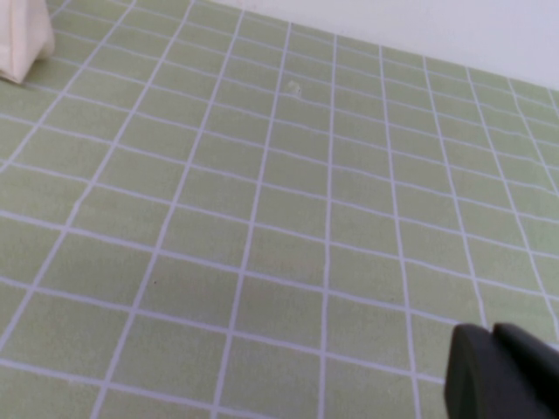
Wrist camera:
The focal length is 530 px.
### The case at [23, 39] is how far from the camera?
About 36.1 centimetres.

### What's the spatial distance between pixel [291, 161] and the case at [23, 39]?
Looks like 20.3 centimetres.

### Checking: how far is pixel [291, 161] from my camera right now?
It's roughly 40.6 centimetres from the lens.

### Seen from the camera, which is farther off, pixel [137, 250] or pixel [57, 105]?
Pixel [57, 105] sits farther back.

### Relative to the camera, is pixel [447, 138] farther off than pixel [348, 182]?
yes

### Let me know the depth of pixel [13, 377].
Depth: 23.8 centimetres.

